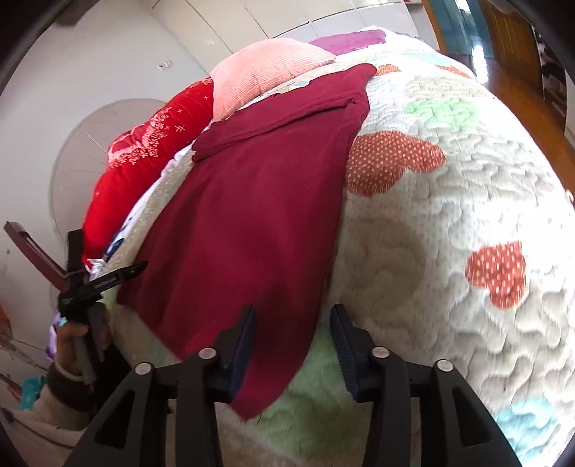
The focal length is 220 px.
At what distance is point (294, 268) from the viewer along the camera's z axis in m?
0.163

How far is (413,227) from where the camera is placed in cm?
13.6

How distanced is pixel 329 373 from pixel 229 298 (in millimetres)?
102

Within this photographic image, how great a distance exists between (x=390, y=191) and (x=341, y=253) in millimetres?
64

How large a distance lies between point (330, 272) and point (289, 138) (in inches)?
7.79

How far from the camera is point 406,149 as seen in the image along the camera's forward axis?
0.169 m

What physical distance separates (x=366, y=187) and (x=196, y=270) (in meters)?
0.184

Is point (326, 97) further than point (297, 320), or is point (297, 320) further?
point (326, 97)

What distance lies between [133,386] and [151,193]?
62.7 centimetres

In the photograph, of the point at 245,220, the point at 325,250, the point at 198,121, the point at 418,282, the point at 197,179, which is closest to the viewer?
the point at 418,282

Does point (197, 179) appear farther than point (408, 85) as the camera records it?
Yes

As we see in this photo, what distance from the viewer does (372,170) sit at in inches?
6.95

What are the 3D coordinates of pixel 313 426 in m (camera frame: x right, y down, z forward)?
(0.014, 0.105, 0.101)

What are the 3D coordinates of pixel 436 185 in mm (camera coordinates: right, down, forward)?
(112, -49, 139)

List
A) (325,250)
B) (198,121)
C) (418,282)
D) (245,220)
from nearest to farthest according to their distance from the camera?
(418,282)
(325,250)
(245,220)
(198,121)

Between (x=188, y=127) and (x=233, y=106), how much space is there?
0.236m

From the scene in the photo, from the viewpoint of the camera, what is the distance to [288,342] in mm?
138

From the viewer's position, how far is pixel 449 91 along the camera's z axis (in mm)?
184

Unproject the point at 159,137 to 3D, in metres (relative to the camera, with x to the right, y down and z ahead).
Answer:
(-0.459, -0.394, 0.612)

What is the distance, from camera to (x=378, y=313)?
0.407 ft

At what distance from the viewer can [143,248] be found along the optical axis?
343 mm

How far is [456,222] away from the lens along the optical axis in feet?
0.390

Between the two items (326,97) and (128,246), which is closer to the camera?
(326,97)
